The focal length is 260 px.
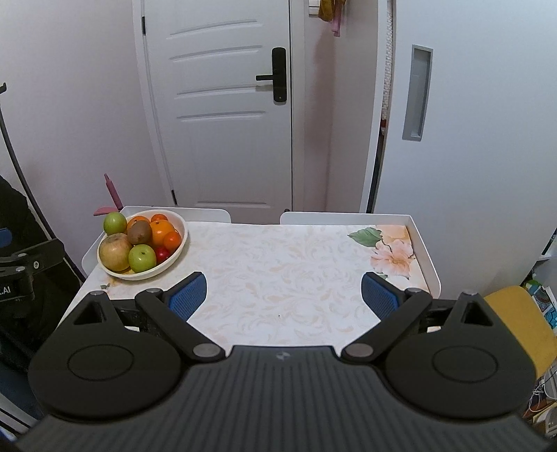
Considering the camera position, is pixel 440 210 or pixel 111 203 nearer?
pixel 440 210

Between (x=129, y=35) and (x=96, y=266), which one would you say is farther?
(x=129, y=35)

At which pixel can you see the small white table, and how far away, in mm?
[279,271], 443 mm

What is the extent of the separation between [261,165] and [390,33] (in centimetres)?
110.4

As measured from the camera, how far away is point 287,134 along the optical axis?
130.0cm

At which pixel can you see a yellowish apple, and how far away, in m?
(115, 252), 0.389 m

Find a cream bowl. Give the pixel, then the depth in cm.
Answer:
(183,231), 49.0 cm

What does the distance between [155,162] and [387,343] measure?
162.4 cm

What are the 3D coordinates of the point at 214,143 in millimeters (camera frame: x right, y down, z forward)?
(-367, -403, 1360)

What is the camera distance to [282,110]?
1225 mm

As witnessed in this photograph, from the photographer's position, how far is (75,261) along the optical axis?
0.80 meters

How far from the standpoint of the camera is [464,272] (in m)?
0.73

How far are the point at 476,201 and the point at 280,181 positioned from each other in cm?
106.9

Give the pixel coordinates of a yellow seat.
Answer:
(522, 323)

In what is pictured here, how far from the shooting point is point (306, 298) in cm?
39.4

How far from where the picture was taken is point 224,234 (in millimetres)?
523

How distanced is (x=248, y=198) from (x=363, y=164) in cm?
107.3

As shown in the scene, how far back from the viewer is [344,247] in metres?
0.49

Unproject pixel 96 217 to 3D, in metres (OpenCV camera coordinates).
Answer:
(-0.824, 0.003, 0.948)

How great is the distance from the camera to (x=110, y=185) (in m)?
0.63

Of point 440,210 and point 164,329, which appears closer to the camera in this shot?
point 164,329

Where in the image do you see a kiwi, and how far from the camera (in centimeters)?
(138, 232), 40.7 centimeters
